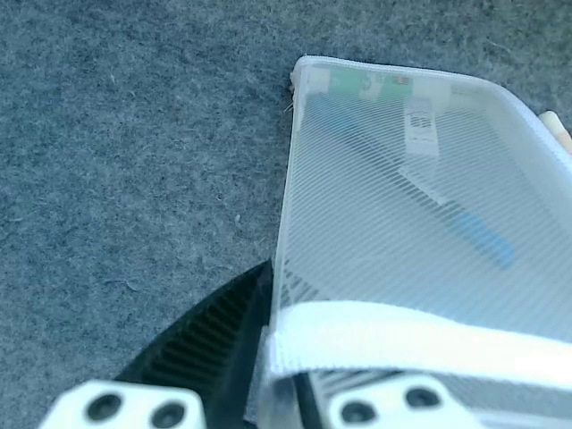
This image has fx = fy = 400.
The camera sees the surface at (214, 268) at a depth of 24.8 centimetres.
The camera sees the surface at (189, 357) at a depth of 9.0 centimetres.
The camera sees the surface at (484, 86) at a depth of 24.3 centimetres.
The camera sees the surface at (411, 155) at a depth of 22.9 centimetres.
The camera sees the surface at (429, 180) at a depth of 22.5 centimetres.
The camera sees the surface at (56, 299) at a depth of 24.7 centimetres.
